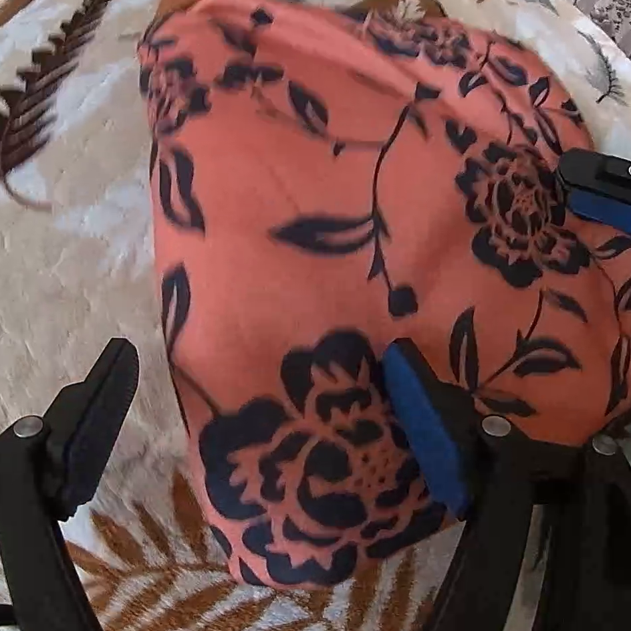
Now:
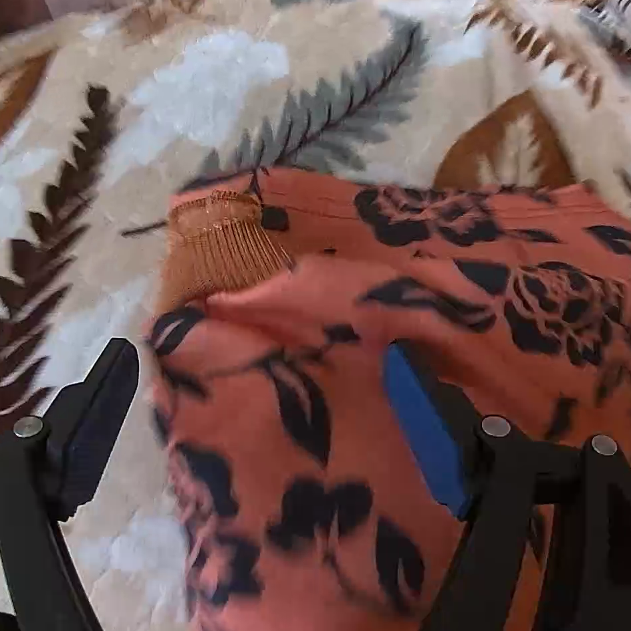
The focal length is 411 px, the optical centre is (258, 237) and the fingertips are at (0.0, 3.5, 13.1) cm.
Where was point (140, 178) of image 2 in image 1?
[131, 14]
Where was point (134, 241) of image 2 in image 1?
[126, 41]
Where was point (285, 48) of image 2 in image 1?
out of view
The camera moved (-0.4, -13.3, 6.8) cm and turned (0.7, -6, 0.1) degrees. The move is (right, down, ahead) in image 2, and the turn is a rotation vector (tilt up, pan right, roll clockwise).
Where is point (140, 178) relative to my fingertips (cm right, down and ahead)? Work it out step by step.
Same point in image 1: (131, 14)
Lens distortion: too large to triangulate
Depth by eye ≈ 20.7 cm
Right of the camera ≈ -6.1 cm
Down from the camera ≈ -3.1 cm
From the fingertips = (right, down, depth) - fingertips = (-6.1, -3.1, 20.7) - (0.0, 3.5, 13.1) = (-6.1, -6.6, 7.6) cm
Is that point where the fingertips would close? no
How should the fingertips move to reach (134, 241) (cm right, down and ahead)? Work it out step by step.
Same point in image 1: (126, 41)
Lens distortion: too large to triangulate
Depth by eye ≈ 18.9 cm
Right of the camera ≈ -5.9 cm
Down from the camera ≈ 0.2 cm
From the fingertips = (right, down, depth) - fingertips = (-5.9, 0.2, 18.9) - (0.0, 3.5, 13.1) = (-5.9, -3.3, 5.8) cm
Is that point where the fingertips would close? no
